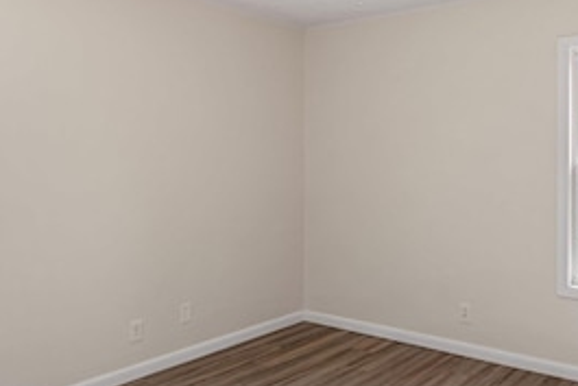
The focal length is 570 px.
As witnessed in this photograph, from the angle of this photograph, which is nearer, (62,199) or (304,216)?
(62,199)

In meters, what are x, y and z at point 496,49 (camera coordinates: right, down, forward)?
(1.45, -1.00, 3.71)

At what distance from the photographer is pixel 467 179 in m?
3.94

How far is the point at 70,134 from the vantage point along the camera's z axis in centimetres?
357

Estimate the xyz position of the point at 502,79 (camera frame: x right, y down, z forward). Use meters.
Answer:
(1.48, -0.78, 3.69)

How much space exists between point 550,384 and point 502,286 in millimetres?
679

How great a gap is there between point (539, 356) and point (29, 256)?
316 cm

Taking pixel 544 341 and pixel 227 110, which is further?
pixel 227 110

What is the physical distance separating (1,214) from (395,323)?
2756 millimetres

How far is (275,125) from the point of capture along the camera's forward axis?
4.73 meters

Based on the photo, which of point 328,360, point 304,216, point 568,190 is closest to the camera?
point 568,190

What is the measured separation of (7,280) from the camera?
11.1 ft

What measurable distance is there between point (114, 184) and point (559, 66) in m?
2.92

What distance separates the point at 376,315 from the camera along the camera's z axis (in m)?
4.58

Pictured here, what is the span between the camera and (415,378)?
3.70 meters

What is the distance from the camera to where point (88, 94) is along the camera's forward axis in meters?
3.62

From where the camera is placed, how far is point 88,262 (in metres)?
3.71

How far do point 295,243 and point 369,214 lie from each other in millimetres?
751

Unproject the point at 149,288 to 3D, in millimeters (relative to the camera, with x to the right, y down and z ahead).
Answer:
(-871, 613, 4010)

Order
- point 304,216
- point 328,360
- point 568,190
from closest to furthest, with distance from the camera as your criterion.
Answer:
point 568,190
point 328,360
point 304,216

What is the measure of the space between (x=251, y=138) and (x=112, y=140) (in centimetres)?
115

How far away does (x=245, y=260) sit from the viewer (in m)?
4.59
